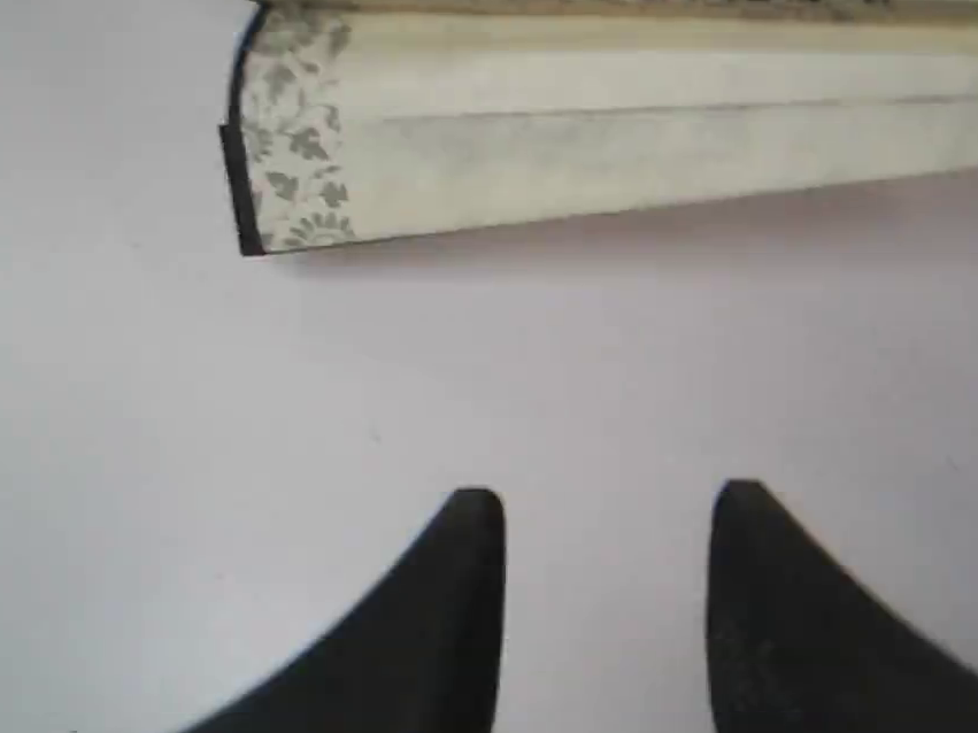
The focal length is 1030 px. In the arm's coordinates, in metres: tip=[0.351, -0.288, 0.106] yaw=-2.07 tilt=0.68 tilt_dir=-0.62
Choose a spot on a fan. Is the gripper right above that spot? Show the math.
Fan: at (671, 132)
Going straight down, the gripper lands at: (535, 614)
Gap right in the picture ≈ 0.022 m
Gap up in the picture ≈ 0.089 m
Picture right, in the arm's axes = (cos(yaw), sin(yaw)) = (cos(-2.07), sin(-2.07)) = (-0.479, -0.878)
Picture up, in the arm's axes = (-sin(yaw), cos(yaw)) = (0.878, -0.479)
Move = gap right × picture right + gap up × picture up = 0.022 × (-0.479, -0.878) + 0.089 × (0.878, -0.479) = (0.068, -0.062) m
Goal = tip + move = (0.351, -0.288) + (0.068, -0.062) = (0.419, -0.350) m
Length of the move = √(0.068² + (-0.062)²) = 0.092 m
Lined up (within 0.02 m)? 0.092 ≥ 0.02, so no
